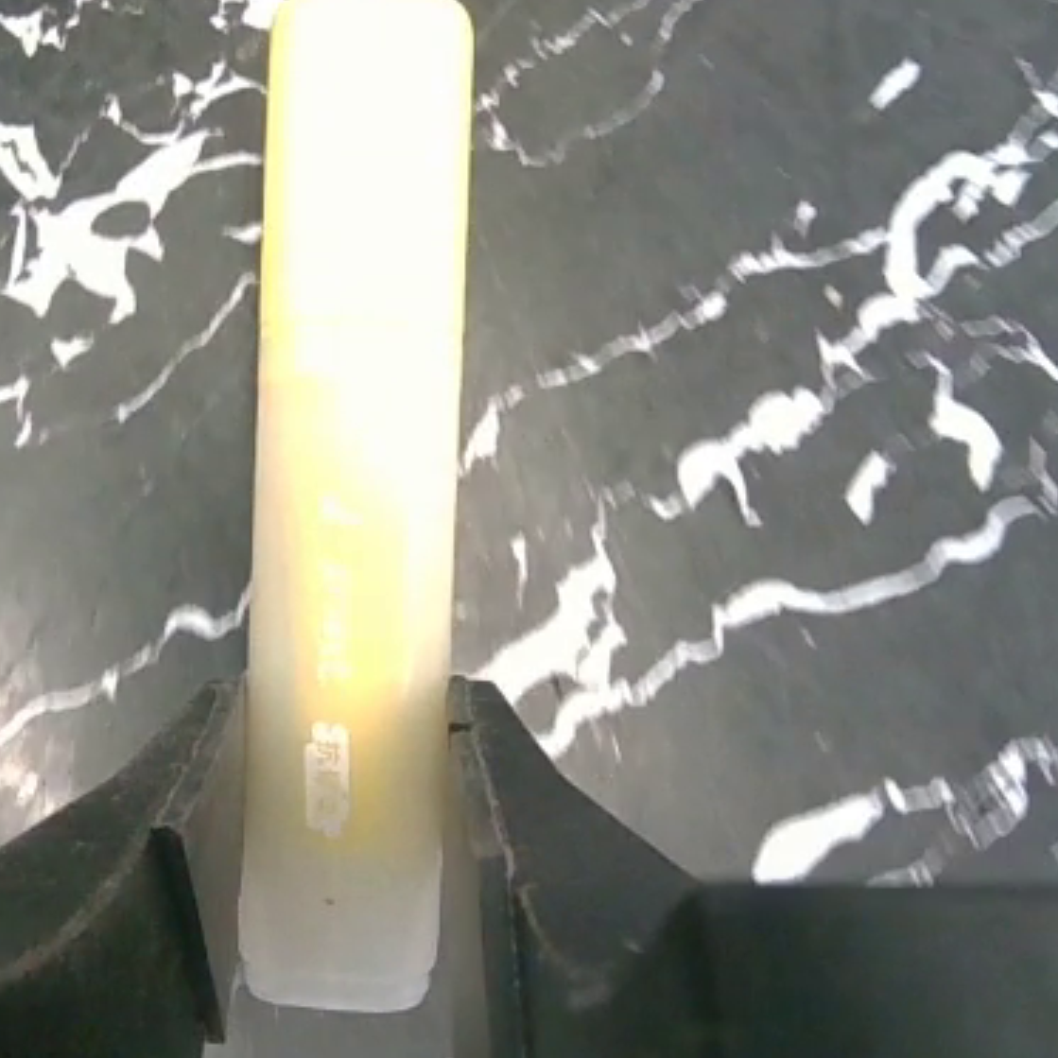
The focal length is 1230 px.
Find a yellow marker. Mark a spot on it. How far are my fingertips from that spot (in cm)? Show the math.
Where the fingertips would meet: pixel (345, 706), depth ≈ 14.9 cm
Yellow marker: pixel (370, 63), depth ≈ 13.4 cm
Forward = object depth - fingertip depth = 13.4 - 14.9 = -1.5 cm
Right of the fingertips ≈ 0.3 cm
Down from the fingertips ≈ -7.2 cm
Distance = sqrt(forward^2 + right^2 + down^2) = sqrt((-1.5)^2 + 0.3^2 + (-7.2)^2) = 7.4 cm
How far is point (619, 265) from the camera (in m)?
0.21
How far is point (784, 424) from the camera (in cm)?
21.3
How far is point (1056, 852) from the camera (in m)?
0.22
